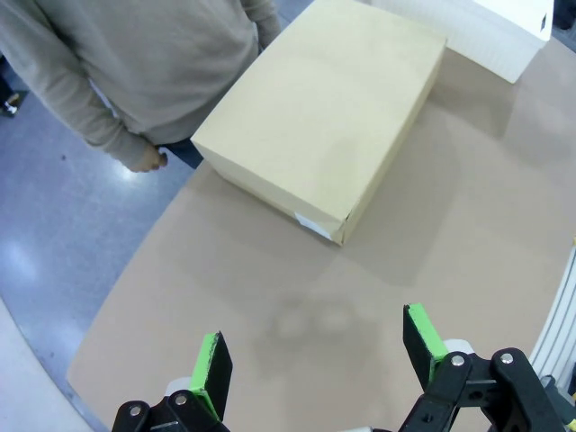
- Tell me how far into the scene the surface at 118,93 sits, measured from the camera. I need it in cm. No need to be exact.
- 52 centimeters
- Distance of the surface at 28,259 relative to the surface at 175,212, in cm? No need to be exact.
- 183 centimeters
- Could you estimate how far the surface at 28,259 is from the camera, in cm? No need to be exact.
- 157 centimeters
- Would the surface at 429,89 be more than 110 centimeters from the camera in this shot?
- No
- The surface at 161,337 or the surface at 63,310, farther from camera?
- The surface at 63,310
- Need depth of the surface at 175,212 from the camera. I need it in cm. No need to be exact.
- 50 centimeters
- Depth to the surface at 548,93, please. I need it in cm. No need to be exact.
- 48 centimeters
